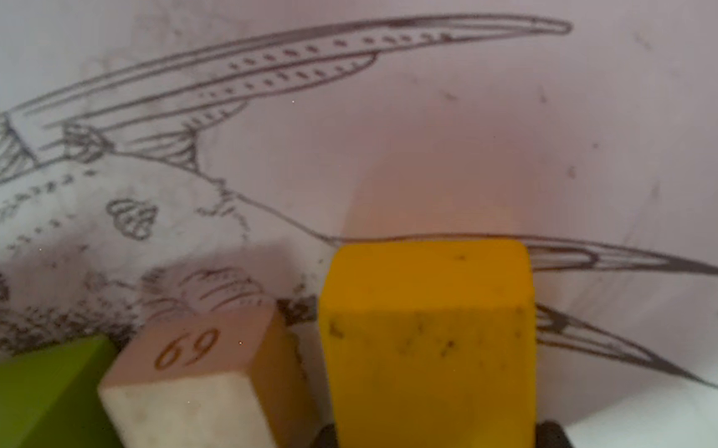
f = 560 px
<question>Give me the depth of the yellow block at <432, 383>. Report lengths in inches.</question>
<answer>3.3 inches</answer>
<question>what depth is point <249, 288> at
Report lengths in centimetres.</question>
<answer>9.9 centimetres</answer>
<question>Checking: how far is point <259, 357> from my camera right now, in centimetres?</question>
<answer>9.1 centimetres</answer>
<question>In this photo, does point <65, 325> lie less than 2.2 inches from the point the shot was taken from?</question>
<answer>No</answer>
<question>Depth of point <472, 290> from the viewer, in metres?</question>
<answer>0.080 metres</answer>
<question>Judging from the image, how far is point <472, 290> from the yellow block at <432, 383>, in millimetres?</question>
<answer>14 millimetres</answer>
